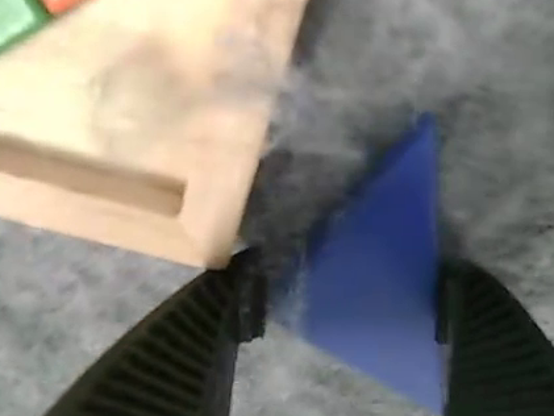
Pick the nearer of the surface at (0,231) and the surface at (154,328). surface at (154,328)
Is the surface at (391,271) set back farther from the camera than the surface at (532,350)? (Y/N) Y
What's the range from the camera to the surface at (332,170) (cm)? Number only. 11.1
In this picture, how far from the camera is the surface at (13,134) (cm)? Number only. 11.4
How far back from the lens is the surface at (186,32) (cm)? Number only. 10.0
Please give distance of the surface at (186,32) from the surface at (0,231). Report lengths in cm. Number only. 5.7
